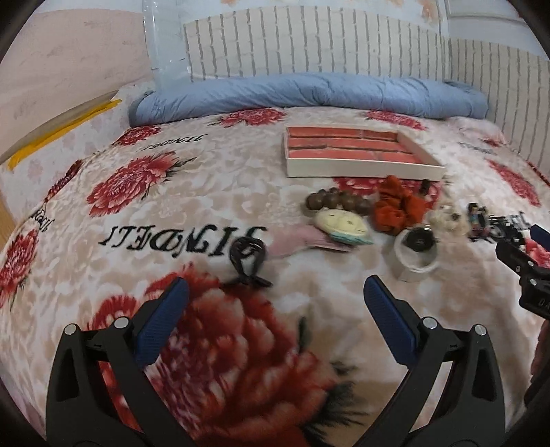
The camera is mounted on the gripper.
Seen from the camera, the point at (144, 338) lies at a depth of 6.1 centimetres.
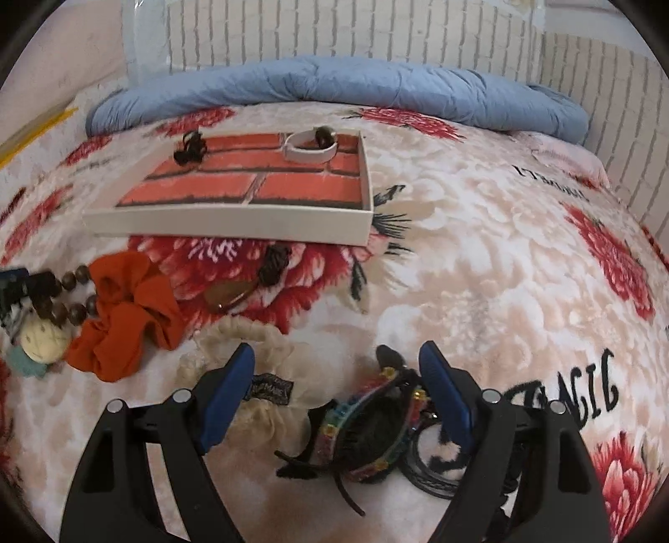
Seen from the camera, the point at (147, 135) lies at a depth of 49.6 centimetres.
